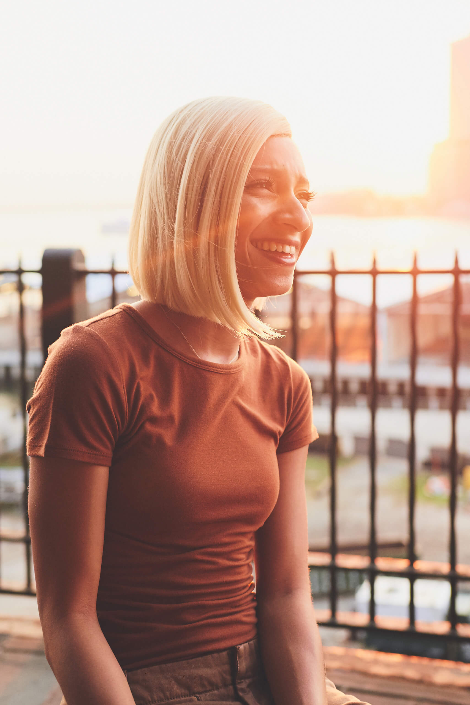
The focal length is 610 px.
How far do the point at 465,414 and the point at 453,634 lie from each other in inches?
1695

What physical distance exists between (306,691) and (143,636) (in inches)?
14.3

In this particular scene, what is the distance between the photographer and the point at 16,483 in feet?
87.4

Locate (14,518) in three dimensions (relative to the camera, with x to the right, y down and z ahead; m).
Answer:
(-9.63, 7.23, 26.75)

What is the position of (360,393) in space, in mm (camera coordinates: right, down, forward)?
(2461, 798, 12031)

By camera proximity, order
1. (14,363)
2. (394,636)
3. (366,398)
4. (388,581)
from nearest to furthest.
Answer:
1. (394,636)
2. (388,581)
3. (366,398)
4. (14,363)

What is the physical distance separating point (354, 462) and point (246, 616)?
3930 centimetres

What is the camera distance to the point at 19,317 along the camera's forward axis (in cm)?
308

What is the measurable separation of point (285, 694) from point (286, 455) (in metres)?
0.50

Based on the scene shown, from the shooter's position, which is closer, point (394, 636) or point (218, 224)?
point (218, 224)

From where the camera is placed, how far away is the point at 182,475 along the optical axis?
1153mm

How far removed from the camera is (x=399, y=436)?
3969cm

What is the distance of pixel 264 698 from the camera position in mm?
1283

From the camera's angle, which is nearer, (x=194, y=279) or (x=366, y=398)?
(x=194, y=279)

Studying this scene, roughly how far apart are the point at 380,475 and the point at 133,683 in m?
36.7

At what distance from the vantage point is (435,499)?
100ft

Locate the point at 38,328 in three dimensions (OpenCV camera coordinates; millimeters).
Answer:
(-999, -124, 3121)

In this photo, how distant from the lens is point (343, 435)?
42.0 metres

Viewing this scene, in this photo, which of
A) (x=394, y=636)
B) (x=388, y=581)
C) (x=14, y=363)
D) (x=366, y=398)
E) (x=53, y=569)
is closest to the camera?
(x=53, y=569)

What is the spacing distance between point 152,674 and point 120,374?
1.89 ft

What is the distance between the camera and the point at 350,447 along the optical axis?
4138cm

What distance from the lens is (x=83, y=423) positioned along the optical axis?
42.0 inches
